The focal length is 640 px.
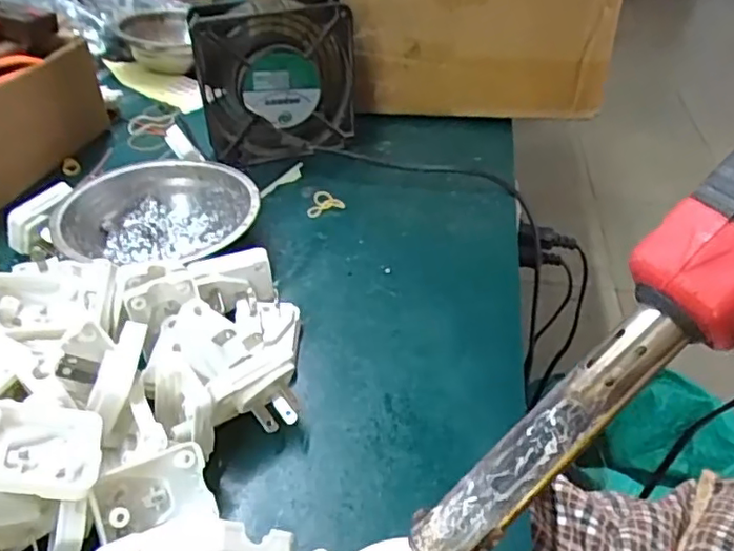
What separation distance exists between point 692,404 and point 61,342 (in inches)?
24.89

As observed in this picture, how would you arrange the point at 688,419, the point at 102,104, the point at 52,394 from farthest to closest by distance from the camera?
the point at 688,419 → the point at 102,104 → the point at 52,394

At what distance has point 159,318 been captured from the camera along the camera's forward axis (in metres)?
0.357

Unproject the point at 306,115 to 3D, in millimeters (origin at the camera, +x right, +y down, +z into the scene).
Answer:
(-49, -129, 520)

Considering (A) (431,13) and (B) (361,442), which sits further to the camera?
(A) (431,13)

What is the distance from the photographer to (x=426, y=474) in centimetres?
30.8

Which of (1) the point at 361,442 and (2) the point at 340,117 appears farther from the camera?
(2) the point at 340,117

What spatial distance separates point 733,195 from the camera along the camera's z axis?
0.147m

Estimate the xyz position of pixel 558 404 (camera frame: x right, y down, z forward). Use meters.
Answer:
(0.046, 0.031, 0.156)

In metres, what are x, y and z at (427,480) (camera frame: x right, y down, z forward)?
(0.029, 0.097, 0.306)

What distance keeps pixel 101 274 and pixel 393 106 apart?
33.2 centimetres

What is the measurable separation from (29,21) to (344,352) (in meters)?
0.363

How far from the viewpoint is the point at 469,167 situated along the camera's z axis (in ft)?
1.659

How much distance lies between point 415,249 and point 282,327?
0.399 feet

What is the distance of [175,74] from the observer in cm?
65.7

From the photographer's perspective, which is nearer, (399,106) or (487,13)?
(487,13)

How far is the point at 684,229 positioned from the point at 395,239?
0.307 m

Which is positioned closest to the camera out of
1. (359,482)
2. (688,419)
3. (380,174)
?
(359,482)

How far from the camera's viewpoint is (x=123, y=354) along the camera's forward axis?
31.1 centimetres

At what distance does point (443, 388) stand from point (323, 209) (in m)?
0.186

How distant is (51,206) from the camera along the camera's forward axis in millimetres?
433

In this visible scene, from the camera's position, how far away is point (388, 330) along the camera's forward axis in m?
0.383

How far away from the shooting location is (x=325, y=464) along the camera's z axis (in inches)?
12.26
